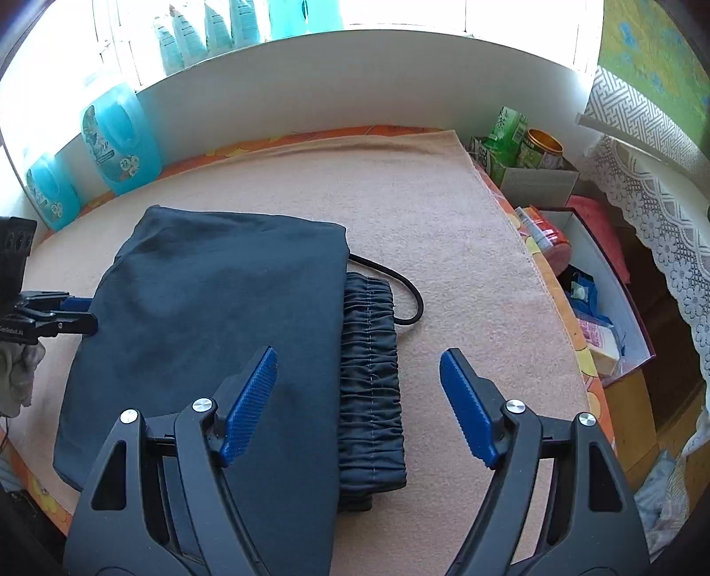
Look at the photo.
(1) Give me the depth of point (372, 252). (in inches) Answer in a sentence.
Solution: Relative to the camera, point (372, 252) sits at a depth of 9.5 inches.
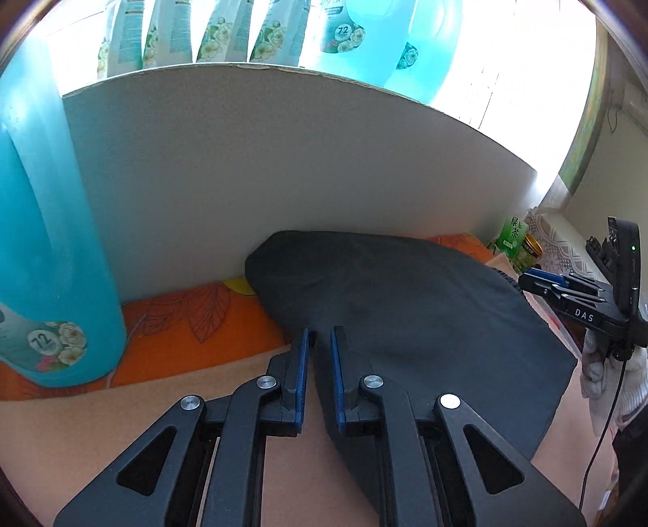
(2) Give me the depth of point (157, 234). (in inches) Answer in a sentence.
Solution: Relative to the camera, point (157, 234) sits at a depth of 7.0 inches.
